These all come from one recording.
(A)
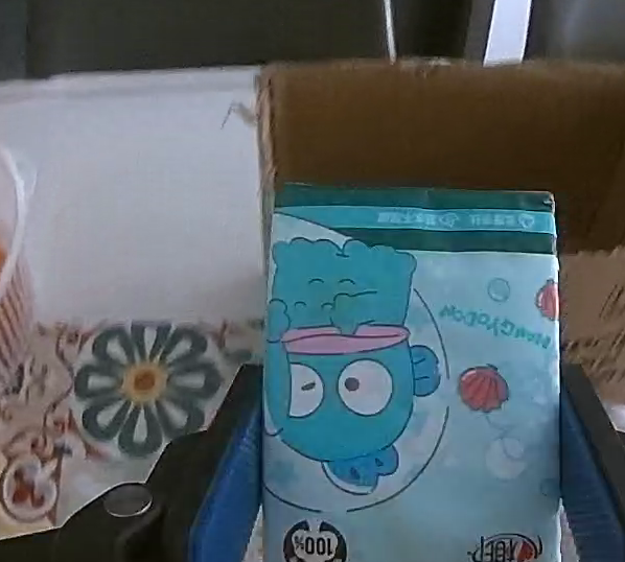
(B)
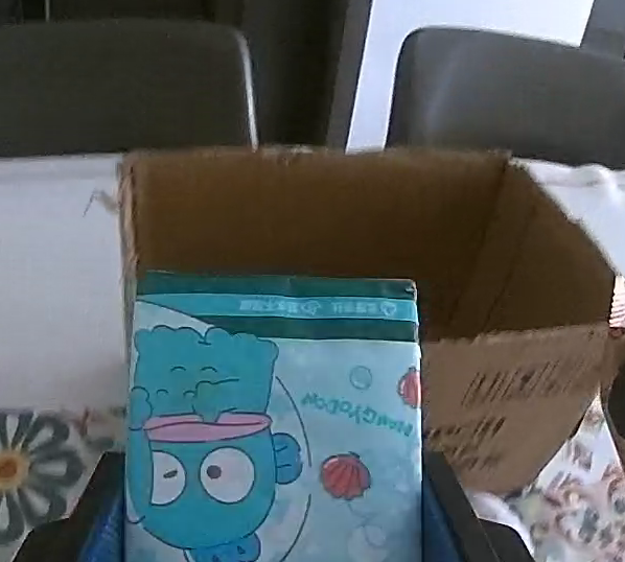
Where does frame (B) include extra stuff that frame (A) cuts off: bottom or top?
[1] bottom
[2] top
2

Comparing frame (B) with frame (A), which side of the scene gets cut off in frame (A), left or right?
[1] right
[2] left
1

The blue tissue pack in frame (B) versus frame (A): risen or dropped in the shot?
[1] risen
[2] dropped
2

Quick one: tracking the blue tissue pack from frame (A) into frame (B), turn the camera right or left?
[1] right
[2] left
2

